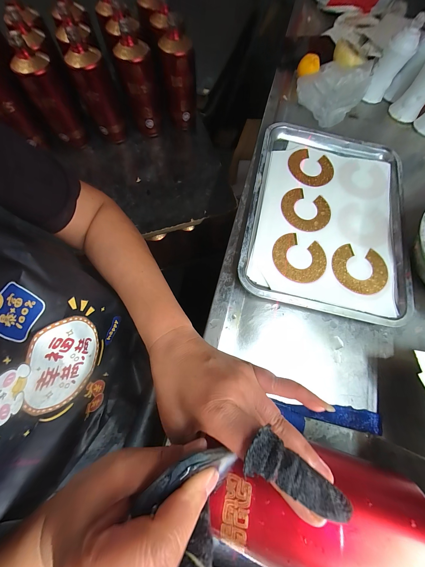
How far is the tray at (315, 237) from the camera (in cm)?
35.0
